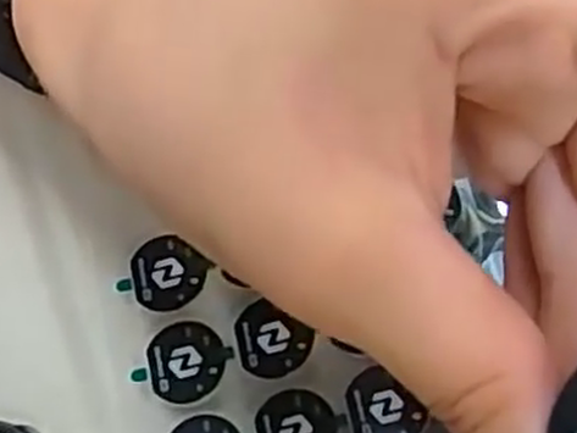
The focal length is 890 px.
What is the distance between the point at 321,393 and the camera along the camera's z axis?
263 mm

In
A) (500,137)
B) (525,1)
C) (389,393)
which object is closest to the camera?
(525,1)

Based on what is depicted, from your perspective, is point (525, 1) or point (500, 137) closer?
point (525, 1)

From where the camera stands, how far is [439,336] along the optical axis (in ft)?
0.354

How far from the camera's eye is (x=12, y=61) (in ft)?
0.590

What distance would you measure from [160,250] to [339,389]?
72 mm

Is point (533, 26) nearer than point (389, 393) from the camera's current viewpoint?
Yes

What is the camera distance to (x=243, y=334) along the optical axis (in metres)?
0.273

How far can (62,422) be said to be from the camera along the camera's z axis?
278 millimetres

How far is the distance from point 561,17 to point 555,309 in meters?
0.044

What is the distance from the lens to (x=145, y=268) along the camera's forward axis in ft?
0.936

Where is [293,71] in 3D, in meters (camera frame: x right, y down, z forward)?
(0.001, -0.017, 0.104)

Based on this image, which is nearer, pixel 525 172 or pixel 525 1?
pixel 525 1

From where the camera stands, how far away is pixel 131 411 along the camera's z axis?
0.274 meters

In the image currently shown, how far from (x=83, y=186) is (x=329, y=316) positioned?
0.210 metres

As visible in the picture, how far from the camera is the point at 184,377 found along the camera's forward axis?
272 millimetres

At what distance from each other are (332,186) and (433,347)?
0.077 feet

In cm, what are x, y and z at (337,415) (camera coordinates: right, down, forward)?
(1.4, 5.8, 26.0)

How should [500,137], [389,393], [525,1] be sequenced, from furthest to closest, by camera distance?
1. [389,393]
2. [500,137]
3. [525,1]

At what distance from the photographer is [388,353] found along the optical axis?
111 millimetres

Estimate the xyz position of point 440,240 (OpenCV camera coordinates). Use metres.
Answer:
(0.018, 0.003, 0.106)

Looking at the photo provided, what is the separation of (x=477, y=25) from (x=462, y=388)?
0.044 meters

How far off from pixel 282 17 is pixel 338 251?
0.028 m
